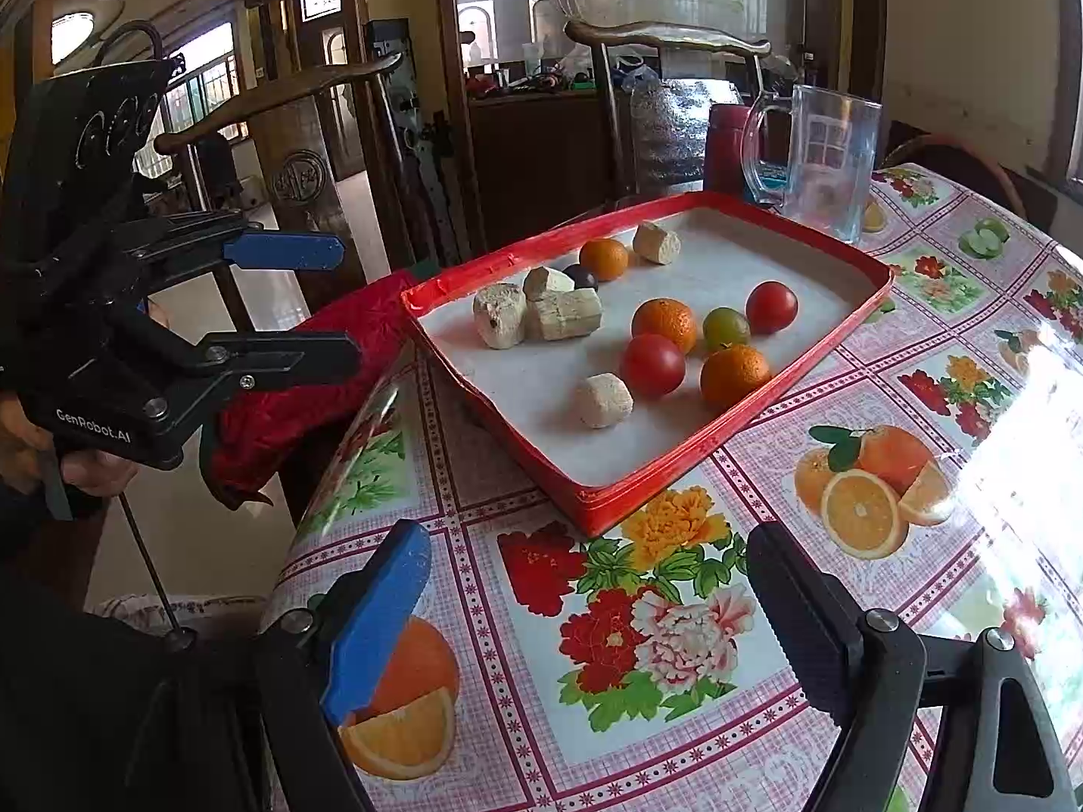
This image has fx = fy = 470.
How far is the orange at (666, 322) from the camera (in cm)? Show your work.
Actual span ≈ 3.5 cm
Edge pixels: (636, 311), (696, 333)
Span in pixels = √((696 − 636)² + (333 − 311)²) = 64 px
Distance = focal length × actual span ÷ span in pixels = 470 × 3.5 ÷ 64 = 25.7 cm
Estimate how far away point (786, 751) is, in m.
0.109
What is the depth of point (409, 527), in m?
0.106
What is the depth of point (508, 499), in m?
0.197
